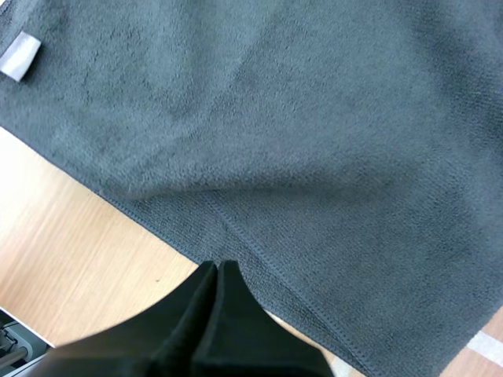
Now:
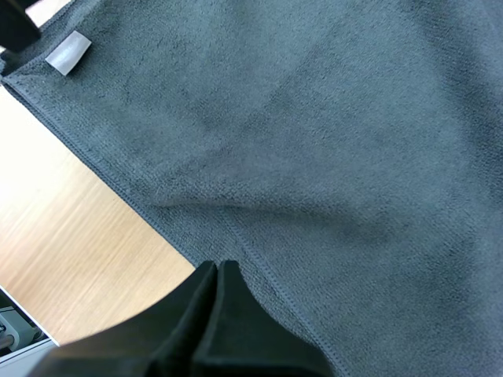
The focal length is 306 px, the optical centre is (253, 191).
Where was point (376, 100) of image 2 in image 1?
[342, 63]
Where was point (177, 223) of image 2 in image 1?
[154, 210]
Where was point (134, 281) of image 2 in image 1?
[119, 275]
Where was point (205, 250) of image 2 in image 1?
[186, 233]
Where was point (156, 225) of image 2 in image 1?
[134, 216]
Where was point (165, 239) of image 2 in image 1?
[144, 229]
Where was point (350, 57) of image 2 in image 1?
[311, 22]
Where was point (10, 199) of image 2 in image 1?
out of view
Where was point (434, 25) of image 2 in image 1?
out of view
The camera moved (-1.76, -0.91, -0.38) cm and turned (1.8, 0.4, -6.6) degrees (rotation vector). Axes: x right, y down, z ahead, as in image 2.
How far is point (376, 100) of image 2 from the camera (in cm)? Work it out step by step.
In image 1: (342, 63)
Lens distortion: small
With the camera's turn undone = (342, 63) rotated by (-1.8, -0.4, 6.6) degrees = (352, 85)
Parallax in x = 352 − 376 = -24 px
Pixels from centre = 352 − 253 = 99 px
Depth = (focal length × move right − pixels from centre × move ahead) / parallax = (306 × (-1.76) − 99 × (-0.38)) / (-24) = (-538.56 − (-37.62)) / (-24) = -500.94 / (-24) = 20.9 cm
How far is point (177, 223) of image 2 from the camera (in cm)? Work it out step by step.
In image 1: (154, 210)
Lens distortion: small
With the camera's turn undone = (154, 210) rotated by (-1.8, -0.4, 6.6) degrees = (149, 208)
Parallax in x = 149 − 177 = -28 px
Pixels from centre = 149 − 253 = -104 px
Depth = (focal length × move right − pixels from centre × move ahead) / parallax = (306 × (-1.76) − (-104) × (-0.38)) / (-28) = (-538.56 − 39.52) / (-28) = -578.08 / (-28) = 20.6 cm
